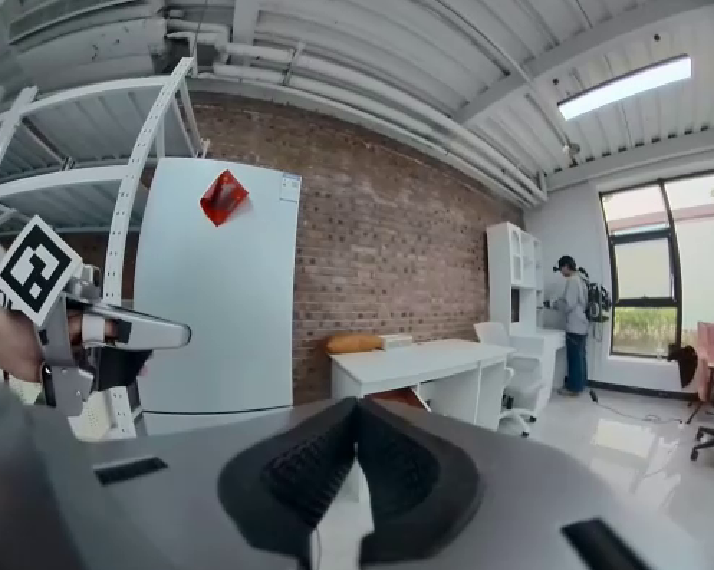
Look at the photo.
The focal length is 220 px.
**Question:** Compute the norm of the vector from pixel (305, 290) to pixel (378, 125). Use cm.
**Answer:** 152.3 cm

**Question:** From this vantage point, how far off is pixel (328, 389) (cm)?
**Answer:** 137.0 cm

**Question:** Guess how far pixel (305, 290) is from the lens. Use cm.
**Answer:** 135.7 cm

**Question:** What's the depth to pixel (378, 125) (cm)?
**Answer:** 163.0 cm

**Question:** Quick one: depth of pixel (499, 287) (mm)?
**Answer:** 1998 mm

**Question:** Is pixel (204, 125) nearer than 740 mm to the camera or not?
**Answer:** No

